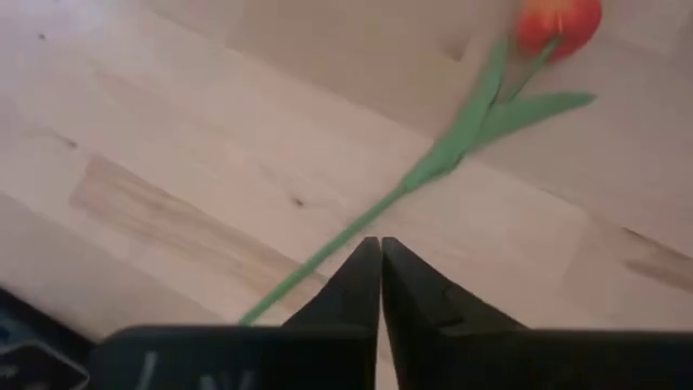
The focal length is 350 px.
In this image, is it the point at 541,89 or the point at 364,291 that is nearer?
the point at 364,291

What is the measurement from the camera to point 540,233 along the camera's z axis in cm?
17.7

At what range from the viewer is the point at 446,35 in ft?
0.626

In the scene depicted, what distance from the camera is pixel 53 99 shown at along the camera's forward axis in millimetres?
211

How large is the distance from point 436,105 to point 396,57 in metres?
0.035

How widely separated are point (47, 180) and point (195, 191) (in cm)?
9.4

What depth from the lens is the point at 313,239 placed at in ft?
0.617

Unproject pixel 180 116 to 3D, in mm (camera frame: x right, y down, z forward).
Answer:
(-95, -44, 202)

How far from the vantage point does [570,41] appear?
0.170 metres

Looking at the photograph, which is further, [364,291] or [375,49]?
[375,49]

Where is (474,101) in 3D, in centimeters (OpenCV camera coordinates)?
(6.9, -4.8, 18.6)

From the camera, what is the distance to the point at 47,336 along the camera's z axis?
0.193 m

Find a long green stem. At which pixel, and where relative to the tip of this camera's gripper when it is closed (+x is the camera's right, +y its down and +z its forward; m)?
(357, 226), offset (-0.004, 0.000, 0.077)

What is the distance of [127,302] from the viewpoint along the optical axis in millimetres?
196

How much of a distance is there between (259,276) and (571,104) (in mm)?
188

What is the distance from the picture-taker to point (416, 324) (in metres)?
0.066

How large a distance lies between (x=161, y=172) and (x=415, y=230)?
146mm
